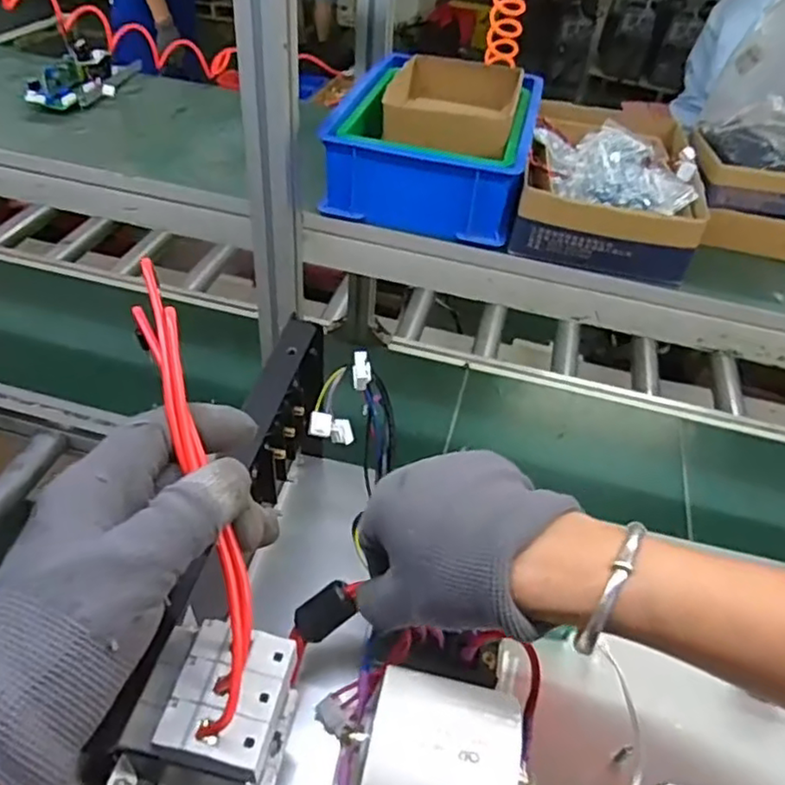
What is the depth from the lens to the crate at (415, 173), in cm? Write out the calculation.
Edge pixels: (321, 124), (526, 165)
Actual span across the view ≈ 23.3 cm
Span in pixels = √((526 − 321)² + (165 − 124)²) = 209 px
Focal length ≈ 650 px
Distance from the camera = focal length × actual span / span in pixels = 650 × 23.3 / 209 = 72.5 cm
